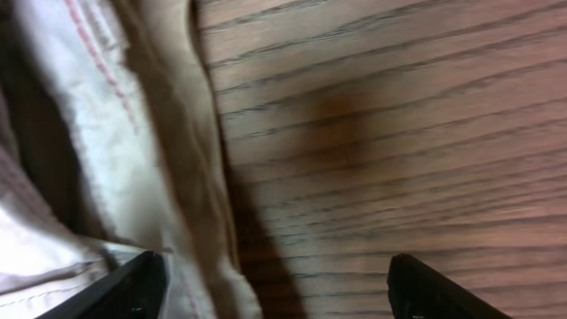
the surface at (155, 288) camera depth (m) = 0.089
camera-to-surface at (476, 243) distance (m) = 0.124
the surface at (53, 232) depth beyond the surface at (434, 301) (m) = 0.024
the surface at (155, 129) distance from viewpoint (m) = 0.101
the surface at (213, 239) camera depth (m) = 0.117
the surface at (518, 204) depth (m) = 0.120
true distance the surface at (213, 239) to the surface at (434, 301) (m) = 0.075
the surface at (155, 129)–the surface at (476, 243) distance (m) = 0.126
